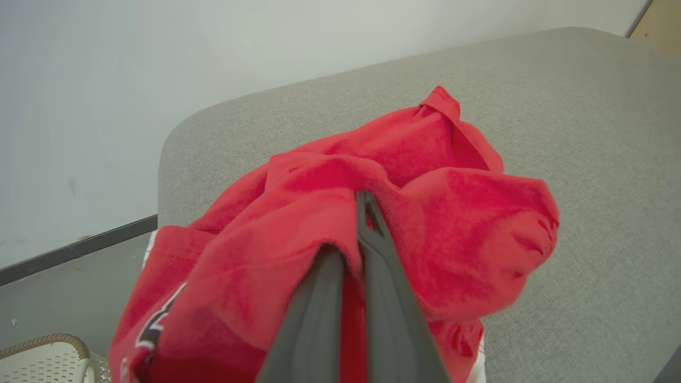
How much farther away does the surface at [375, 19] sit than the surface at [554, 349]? 0.321 metres
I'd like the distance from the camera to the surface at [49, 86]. 0.383 metres
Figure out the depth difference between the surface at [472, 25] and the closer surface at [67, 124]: 0.135 metres
